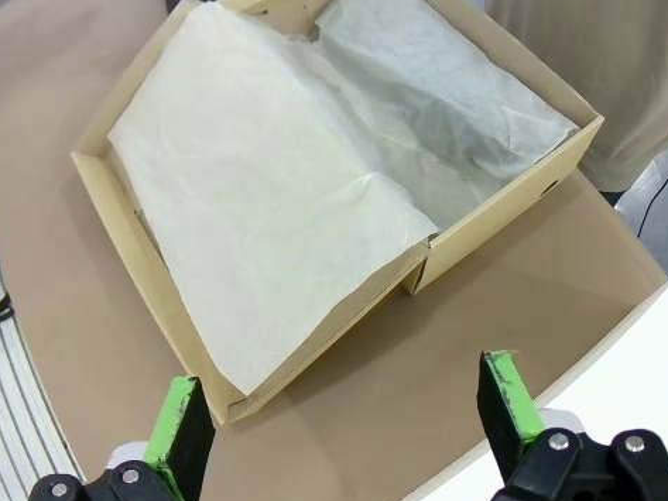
> What's the camera's distance to the spot at pixel 487,273?
47.2 centimetres
> Okay, the tan box at 122,249 versus the spot at pixel 335,249: which one's closer to the camera?
the spot at pixel 335,249
